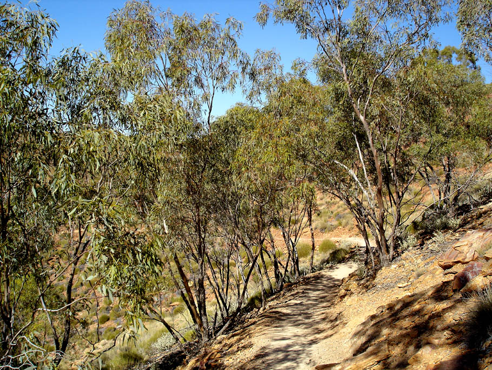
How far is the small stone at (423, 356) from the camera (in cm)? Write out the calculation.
Endpoints: (409, 364), (433, 346)
Real size ~ 31.0 cm
Apparent size = sqrt((433 - 409)**2 + (364 - 346)**2) = 30 px
Focal length ~ 330 px
Depth = focal length * real size / apparent size = 330 * 31.0 / 30 = 341.0 cm
